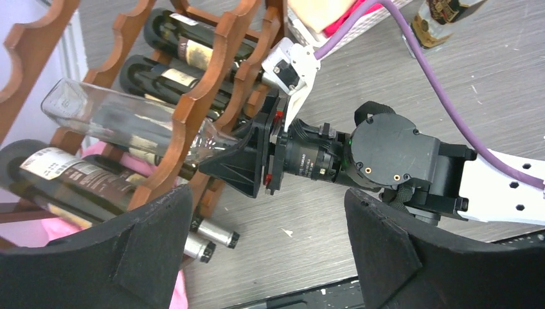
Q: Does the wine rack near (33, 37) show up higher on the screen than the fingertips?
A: Yes
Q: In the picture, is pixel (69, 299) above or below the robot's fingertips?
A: Below
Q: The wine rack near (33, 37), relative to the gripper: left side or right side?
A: Left
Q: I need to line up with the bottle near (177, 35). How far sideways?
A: 162 millimeters left
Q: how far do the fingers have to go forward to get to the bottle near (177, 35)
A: 384 millimeters
